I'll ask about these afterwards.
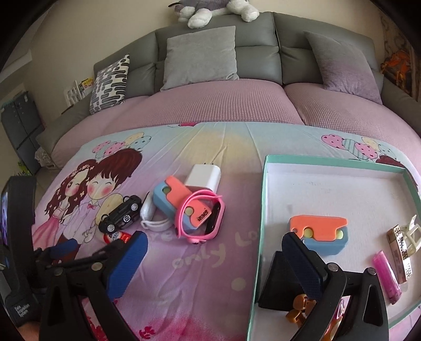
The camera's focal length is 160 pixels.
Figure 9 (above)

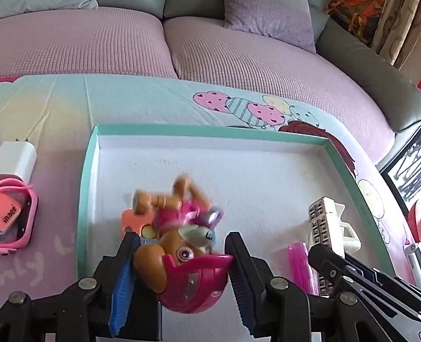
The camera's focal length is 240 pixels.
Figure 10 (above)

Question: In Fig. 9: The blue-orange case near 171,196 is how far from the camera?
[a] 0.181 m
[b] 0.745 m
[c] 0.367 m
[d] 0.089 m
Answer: a

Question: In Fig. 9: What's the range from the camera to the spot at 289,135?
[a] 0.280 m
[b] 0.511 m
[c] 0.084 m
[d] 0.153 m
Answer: a

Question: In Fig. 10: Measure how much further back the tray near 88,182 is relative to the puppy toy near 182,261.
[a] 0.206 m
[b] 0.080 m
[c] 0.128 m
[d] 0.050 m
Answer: b

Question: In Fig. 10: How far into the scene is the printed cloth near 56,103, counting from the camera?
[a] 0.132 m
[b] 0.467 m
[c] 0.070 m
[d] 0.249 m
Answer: d

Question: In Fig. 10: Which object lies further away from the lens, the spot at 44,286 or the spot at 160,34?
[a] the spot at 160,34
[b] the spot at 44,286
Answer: a

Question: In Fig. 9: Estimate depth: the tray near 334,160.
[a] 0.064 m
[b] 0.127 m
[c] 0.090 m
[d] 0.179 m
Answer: d

